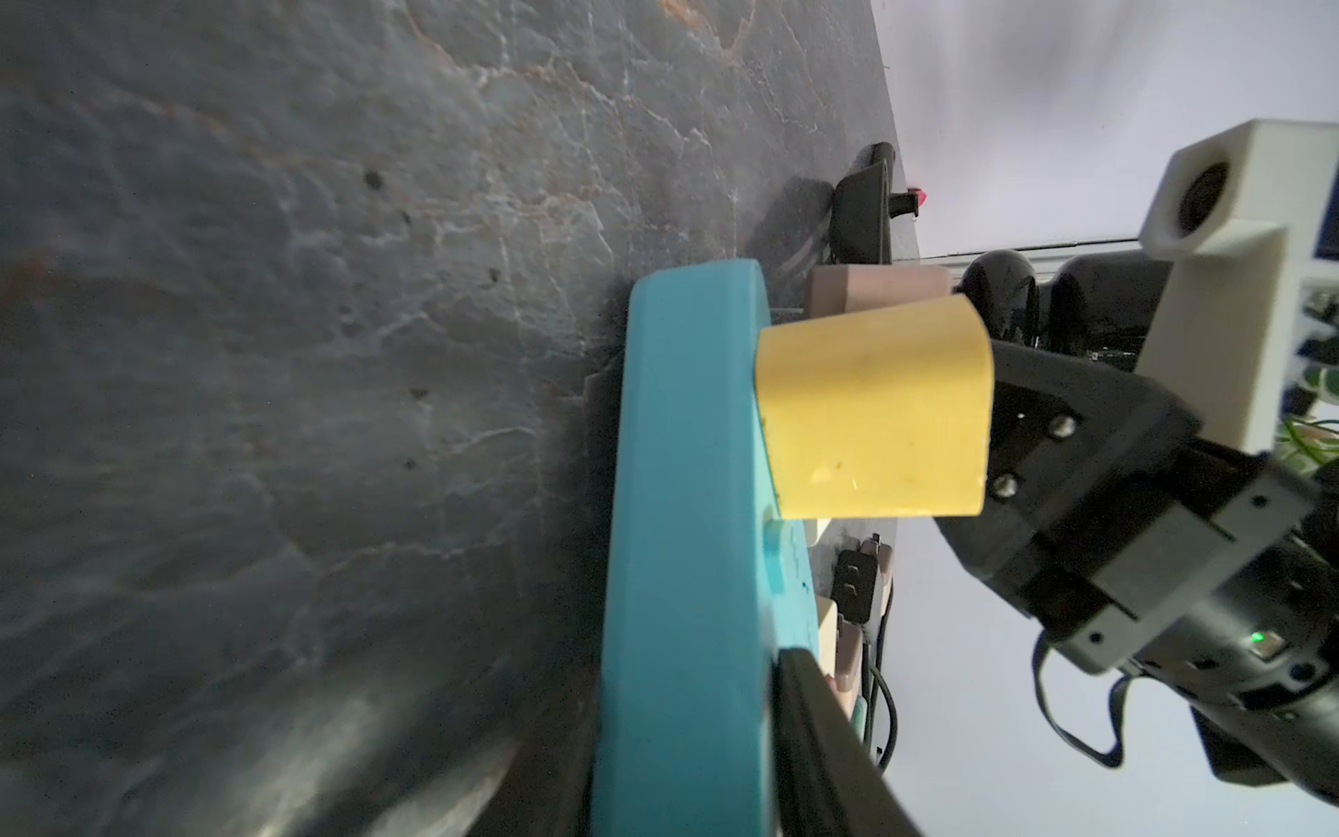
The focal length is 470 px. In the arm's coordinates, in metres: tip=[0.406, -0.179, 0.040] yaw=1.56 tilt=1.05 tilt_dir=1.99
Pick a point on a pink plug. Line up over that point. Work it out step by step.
Pink plug: at (877, 290)
Spot straight below the gripper: (571, 635)
Offset right in the picture: about 0.062 m
Offset up in the picture: about 0.079 m
Picture right, in the arm's axes = (cos(yaw), sin(yaw)) = (cos(1.56), sin(1.56)) = (0.011, 1.000)
Picture up, in the arm's axes = (-sin(yaw), cos(yaw)) = (-1.000, 0.011)
Move = offset right * picture right + offset up * picture up = 0.062 * (0.011, 1.000) + 0.079 * (-1.000, 0.011) = (-0.078, 0.063) m
Target = tip + move = (0.406, -0.179) + (-0.078, 0.063) = (0.328, -0.116) m
Distance to move = sqrt((-0.078)^2 + 0.063^2) = 0.100 m
Lined up to begin with (within 0.02 m)? 0.100 >= 0.02, so no
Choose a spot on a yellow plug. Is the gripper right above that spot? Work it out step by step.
Yellow plug: at (869, 413)
Spot straight below the gripper: (571, 635)
Offset right in the picture: about 0.011 m
Offset up in the picture: about 0.051 m
Picture right, in the arm's axes = (cos(yaw), sin(yaw)) = (cos(1.56), sin(1.56)) = (0.011, 1.000)
Picture up, in the arm's axes = (-sin(yaw), cos(yaw)) = (-1.000, 0.011)
Move = offset right * picture right + offset up * picture up = 0.011 * (0.011, 1.000) + 0.051 * (-1.000, 0.011) = (-0.051, 0.012) m
Target = tip + move = (0.406, -0.179) + (-0.051, 0.012) = (0.355, -0.167) m
Distance to move = sqrt((-0.051)^2 + 0.012^2) = 0.052 m
Lined up (within 0.02 m)? 0.052 >= 0.02, so no
